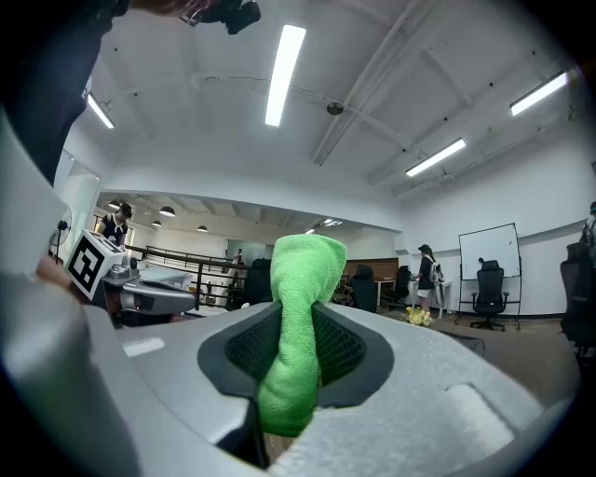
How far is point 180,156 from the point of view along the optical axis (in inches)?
87.50

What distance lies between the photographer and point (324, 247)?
0.118m

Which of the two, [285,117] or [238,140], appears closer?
[285,117]

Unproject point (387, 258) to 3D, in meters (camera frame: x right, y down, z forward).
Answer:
(2.766, 0.797, 3.930)

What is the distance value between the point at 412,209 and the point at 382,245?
4.937ft

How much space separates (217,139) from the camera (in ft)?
8.069

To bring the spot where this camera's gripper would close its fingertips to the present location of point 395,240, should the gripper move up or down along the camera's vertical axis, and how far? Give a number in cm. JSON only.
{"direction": "down", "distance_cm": 16.8}

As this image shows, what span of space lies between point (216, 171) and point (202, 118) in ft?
3.694

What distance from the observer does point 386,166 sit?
107.78 inches

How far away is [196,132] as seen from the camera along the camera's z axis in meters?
2.214

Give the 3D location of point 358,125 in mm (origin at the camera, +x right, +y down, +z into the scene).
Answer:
(1007, -1817, 1923)

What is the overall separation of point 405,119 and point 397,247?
308.1 centimetres

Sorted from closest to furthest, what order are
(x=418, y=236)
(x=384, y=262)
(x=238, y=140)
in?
1. (x=238, y=140)
2. (x=418, y=236)
3. (x=384, y=262)

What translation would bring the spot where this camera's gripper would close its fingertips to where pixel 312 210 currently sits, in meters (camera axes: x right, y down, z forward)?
(0.264, -0.500, 2.592)

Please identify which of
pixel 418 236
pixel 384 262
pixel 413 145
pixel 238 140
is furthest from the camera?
pixel 384 262

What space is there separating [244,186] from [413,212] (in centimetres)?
411.8

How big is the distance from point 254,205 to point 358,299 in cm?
223.4

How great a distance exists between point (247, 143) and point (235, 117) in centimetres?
62.9

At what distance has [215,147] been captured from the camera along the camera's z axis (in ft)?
7.995

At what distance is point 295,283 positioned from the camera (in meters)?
0.098

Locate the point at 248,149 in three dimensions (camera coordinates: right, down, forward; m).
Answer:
(-1.071, -1.753, 2.604)

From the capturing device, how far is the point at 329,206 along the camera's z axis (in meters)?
2.813

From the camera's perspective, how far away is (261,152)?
266.1cm

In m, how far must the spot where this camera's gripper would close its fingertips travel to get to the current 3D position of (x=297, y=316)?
0.018

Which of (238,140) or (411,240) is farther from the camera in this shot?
(411,240)

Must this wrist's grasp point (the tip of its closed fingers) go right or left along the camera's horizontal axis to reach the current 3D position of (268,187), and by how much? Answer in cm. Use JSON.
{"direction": "left", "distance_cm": 57.2}

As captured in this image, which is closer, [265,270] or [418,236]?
[265,270]
